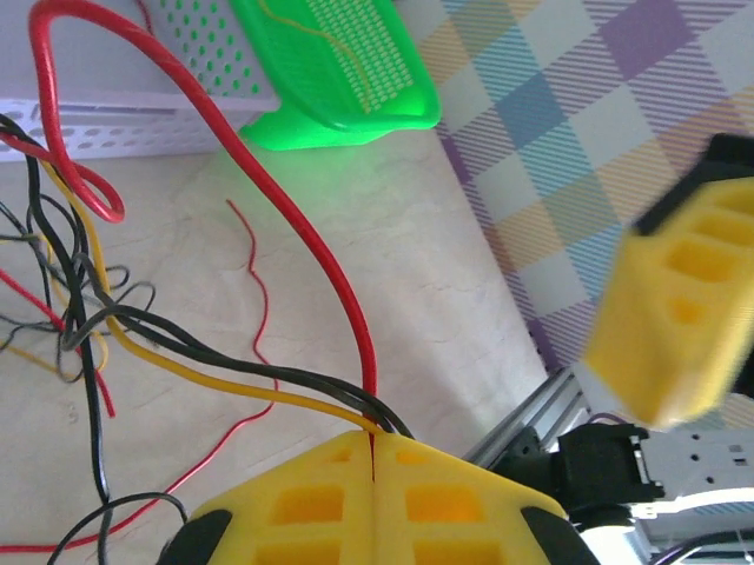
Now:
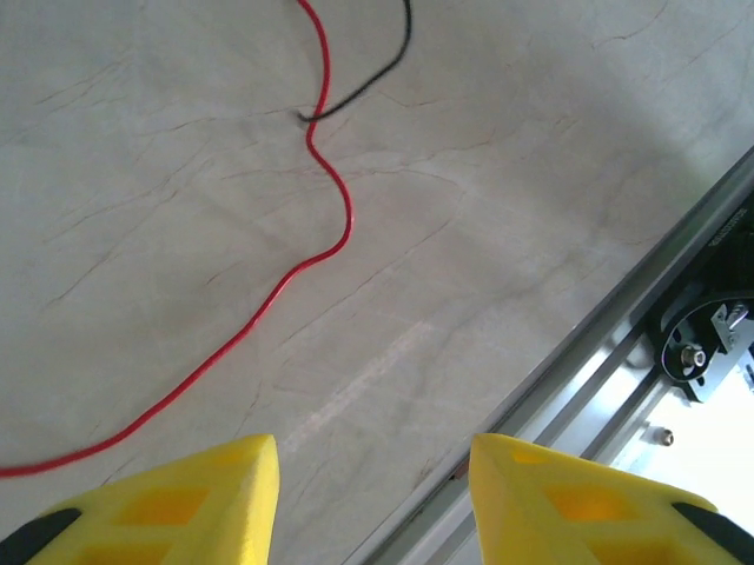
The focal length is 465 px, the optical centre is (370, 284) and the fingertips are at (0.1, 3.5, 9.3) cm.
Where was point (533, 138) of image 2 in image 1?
[393, 382]
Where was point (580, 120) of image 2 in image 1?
[417, 378]
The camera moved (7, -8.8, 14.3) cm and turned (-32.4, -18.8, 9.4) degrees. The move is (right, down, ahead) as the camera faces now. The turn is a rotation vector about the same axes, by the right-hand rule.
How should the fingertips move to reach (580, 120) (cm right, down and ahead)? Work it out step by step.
Match in image 1: (417, 378)
Lens distortion: too large to triangulate
Depth ≈ 25.8 cm
Right of the camera ≈ 11.8 cm
Down from the camera ≈ -9.2 cm
From the fingertips = (right, down, depth) - fingertips = (11.8, -9.2, 25.8) - (0.1, 3.5, 9.3) = (11.7, -12.7, 16.5) cm
Is that point where the fingertips would close? no
